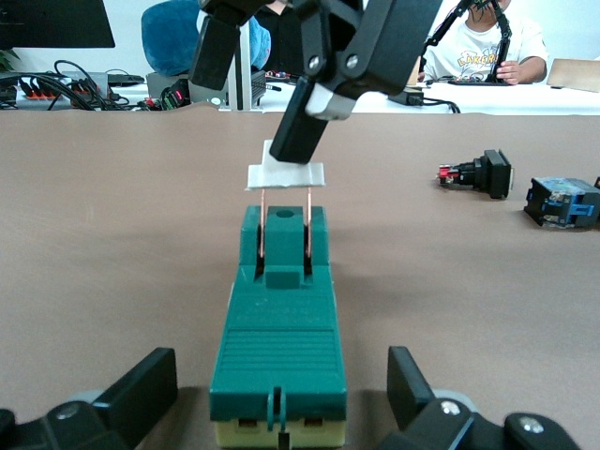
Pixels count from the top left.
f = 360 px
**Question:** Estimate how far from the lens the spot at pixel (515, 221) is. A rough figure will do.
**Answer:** approx. 29 cm

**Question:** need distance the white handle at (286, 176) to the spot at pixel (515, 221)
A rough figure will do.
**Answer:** approx. 21 cm

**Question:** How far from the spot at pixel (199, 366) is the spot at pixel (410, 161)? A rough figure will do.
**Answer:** approx. 35 cm

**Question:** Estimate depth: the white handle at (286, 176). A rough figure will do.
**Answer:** approx. 19 cm

